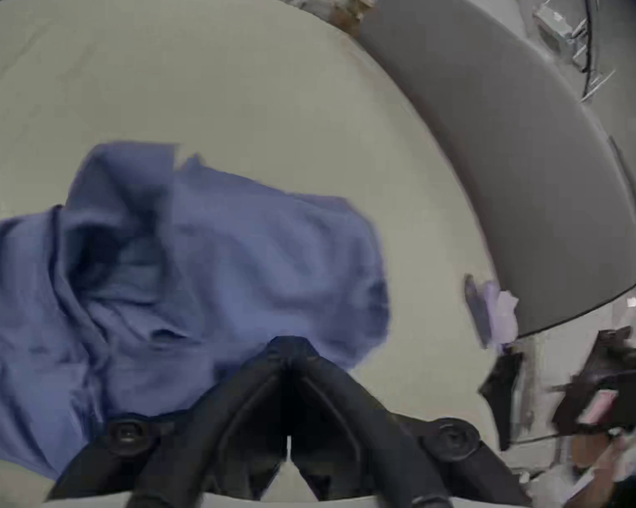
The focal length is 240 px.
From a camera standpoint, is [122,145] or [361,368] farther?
[361,368]

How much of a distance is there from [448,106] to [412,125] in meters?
0.192

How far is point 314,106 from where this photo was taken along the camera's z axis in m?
0.295

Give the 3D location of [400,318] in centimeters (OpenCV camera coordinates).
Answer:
(9.0, 7.0, 24.4)

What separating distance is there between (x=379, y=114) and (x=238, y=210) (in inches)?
16.78

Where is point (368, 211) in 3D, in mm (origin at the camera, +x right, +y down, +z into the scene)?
(60, -49, 270)

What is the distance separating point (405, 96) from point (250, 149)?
775 mm

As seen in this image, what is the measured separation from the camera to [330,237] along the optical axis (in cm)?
21.5

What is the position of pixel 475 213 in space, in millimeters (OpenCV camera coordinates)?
(460, -107, 586)

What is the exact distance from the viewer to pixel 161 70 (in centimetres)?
16.6

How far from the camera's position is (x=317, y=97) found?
313mm

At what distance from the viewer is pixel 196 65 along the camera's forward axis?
0.197 m

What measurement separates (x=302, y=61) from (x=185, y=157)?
356mm

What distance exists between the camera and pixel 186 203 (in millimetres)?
148

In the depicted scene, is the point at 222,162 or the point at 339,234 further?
the point at 339,234

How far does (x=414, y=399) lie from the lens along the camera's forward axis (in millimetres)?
222

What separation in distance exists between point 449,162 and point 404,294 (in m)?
0.575

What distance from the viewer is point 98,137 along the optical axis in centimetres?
11.4

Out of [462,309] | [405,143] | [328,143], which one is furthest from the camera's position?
[405,143]

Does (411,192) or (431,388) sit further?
(411,192)

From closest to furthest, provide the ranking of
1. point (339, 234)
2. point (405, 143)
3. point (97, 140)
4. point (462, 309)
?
point (97, 140) < point (339, 234) < point (462, 309) < point (405, 143)

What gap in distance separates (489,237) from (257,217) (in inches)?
26.03

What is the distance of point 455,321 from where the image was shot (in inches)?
12.77
